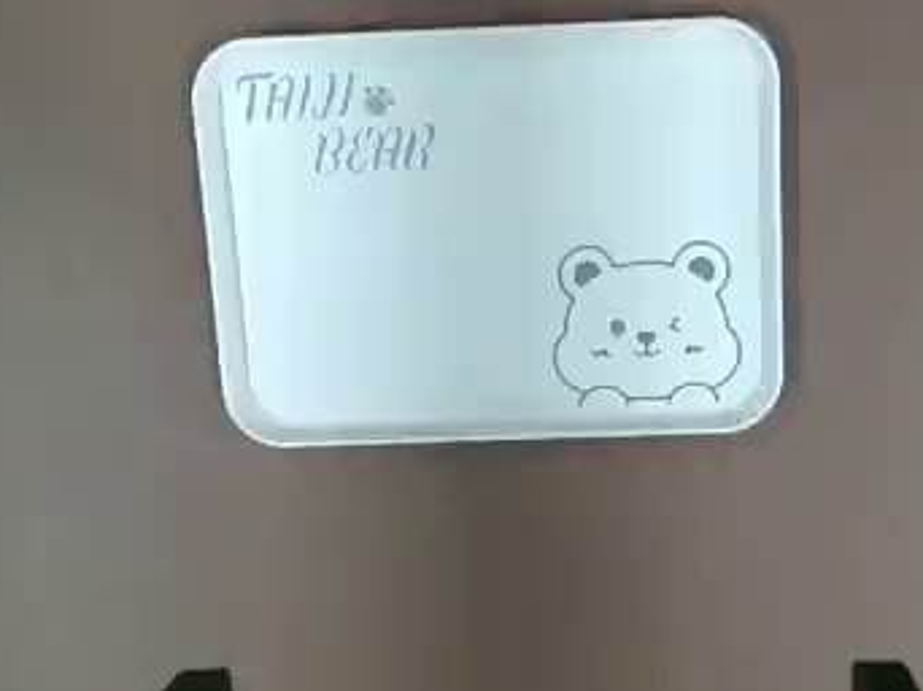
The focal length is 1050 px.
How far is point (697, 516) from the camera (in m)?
0.590
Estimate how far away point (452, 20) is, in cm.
54.6
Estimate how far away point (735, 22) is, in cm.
54.2
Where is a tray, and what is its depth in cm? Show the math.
Position in the image: (508, 230)
Edges: (208, 241), (779, 223)
Size in pixels = √((779 - 208)² + (241 - 223)²) = 571 px
True size ≈ 31.0 cm
Depth = focal length × true size / size in pixels = 1050 × 31.0 / 571 = 57.0 cm
